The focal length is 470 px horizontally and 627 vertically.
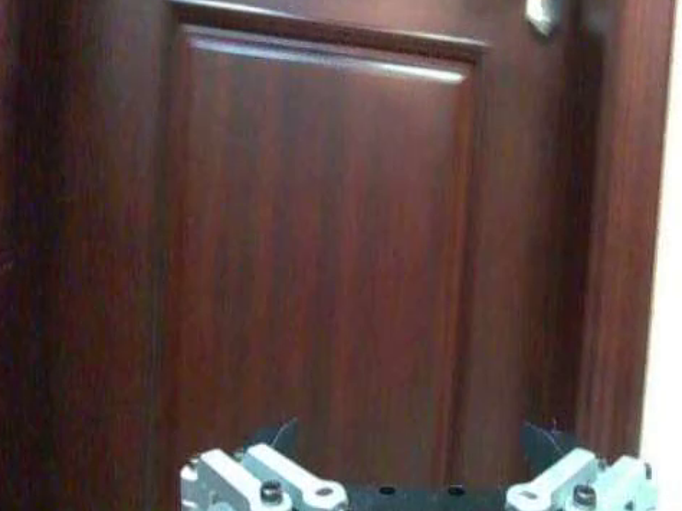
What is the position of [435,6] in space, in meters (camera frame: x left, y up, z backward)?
(-0.135, 0.265, -0.667)

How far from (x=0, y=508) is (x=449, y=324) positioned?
593mm

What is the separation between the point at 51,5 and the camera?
24.99 inches

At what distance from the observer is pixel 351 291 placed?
2.228 ft

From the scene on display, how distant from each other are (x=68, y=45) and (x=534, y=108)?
2.107 ft

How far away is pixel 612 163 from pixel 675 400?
0.809 feet

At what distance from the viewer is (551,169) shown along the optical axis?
2.175 ft

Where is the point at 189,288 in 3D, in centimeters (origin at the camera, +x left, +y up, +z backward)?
(21.1, -3.5, -68.4)

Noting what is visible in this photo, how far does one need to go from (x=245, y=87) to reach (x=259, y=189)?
0.352 feet

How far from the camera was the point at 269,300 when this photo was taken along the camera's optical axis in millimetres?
683

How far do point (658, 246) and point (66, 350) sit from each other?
2.597ft

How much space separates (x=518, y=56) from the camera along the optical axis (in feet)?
2.18

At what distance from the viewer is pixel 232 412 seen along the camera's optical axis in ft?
2.26

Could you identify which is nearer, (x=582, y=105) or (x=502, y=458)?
(x=582, y=105)

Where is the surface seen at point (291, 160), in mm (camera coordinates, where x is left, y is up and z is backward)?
(68, 100, -677)

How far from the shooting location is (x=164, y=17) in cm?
67.6

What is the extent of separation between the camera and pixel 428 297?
67.6cm

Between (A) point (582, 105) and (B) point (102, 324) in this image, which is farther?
(B) point (102, 324)

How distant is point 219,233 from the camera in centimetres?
68.1

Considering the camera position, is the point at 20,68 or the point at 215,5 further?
the point at 215,5

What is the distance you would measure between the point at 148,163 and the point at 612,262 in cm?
61.8
